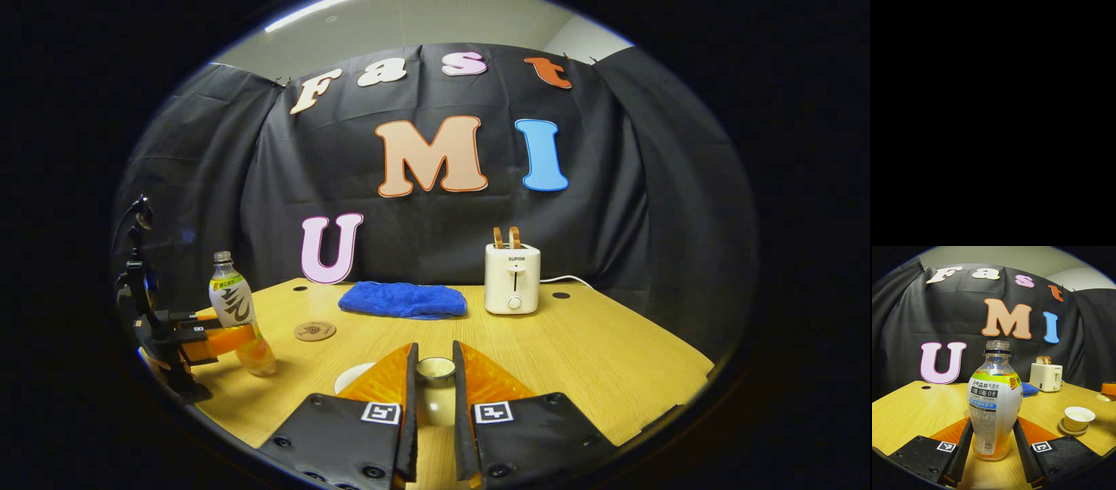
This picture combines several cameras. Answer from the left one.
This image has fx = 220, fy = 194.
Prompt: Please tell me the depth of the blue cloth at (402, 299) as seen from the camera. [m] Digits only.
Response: 0.549

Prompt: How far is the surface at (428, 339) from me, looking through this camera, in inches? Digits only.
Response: 15.4

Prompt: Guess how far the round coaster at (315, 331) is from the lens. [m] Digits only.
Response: 0.374

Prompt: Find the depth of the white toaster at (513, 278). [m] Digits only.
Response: 0.470

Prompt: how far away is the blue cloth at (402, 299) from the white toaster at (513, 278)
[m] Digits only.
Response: 0.284

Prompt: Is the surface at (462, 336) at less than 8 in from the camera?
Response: No

